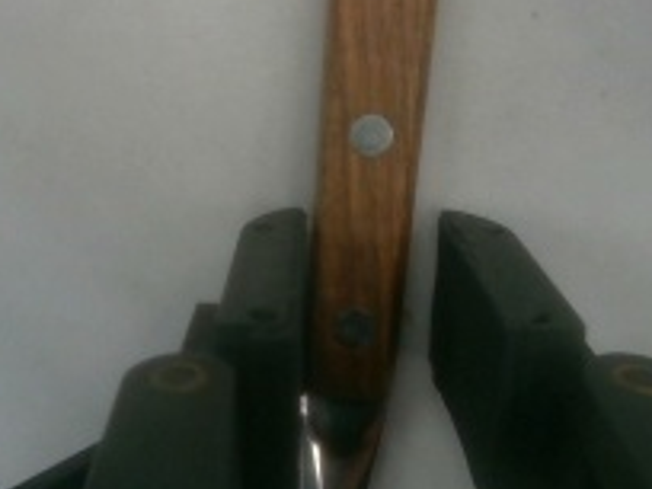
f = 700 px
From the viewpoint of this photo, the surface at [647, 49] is 0.104 meters away.
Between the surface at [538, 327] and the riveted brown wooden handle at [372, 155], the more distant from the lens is the riveted brown wooden handle at [372, 155].
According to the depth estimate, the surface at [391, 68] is 0.094 meters from the camera.
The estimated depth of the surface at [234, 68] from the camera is 0.106 meters.
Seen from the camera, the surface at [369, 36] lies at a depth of 0.094 meters.
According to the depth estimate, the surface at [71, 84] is 0.107 meters from the camera.
